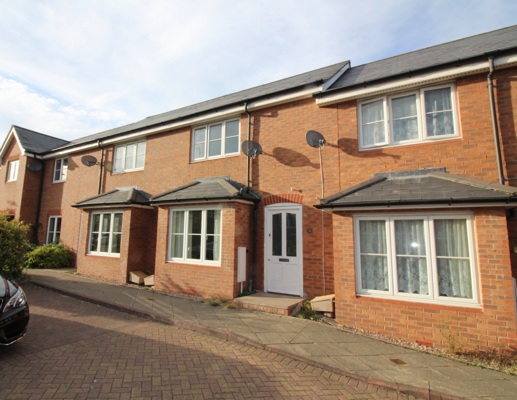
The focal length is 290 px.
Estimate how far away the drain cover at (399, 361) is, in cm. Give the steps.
Opposite edges: (388, 358), (407, 364)
Physical size ≈ 31.1 cm
Size in the image = √((407 − 388)² + (364 − 358)²) = 20 px
Distance from the camera = focal length × physical size ÷ size in the image = 290 × 31.1 ÷ 20 = 450.9 cm
